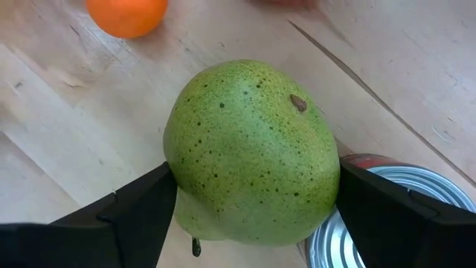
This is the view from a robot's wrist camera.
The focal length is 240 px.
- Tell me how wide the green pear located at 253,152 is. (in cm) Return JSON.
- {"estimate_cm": 6}
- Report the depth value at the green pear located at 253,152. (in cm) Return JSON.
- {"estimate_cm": 8}
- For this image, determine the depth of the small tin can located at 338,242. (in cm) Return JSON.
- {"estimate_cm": 11}
